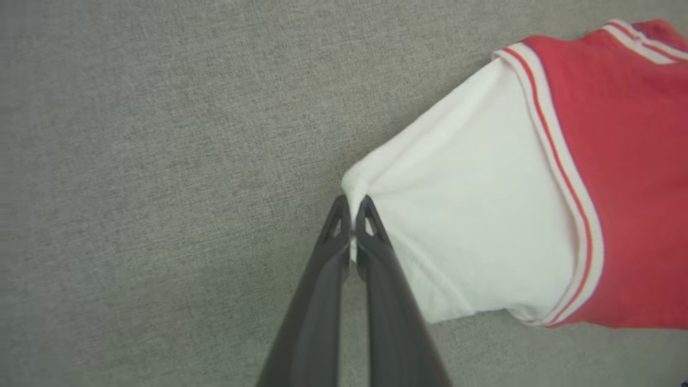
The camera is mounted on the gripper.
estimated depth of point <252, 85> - 13.2 cm
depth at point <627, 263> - 13.3 cm
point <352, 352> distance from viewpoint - 13.3 cm
